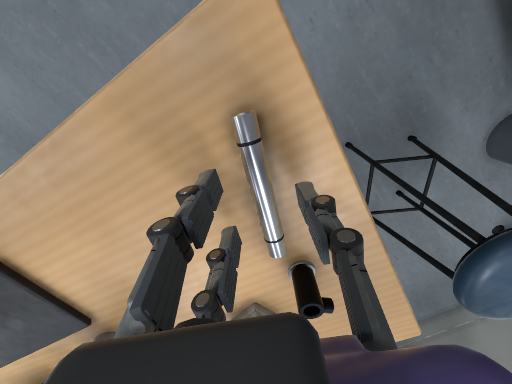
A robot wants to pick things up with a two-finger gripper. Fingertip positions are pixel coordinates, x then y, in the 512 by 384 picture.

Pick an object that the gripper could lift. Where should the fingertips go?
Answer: [[240, 195], [285, 185]]

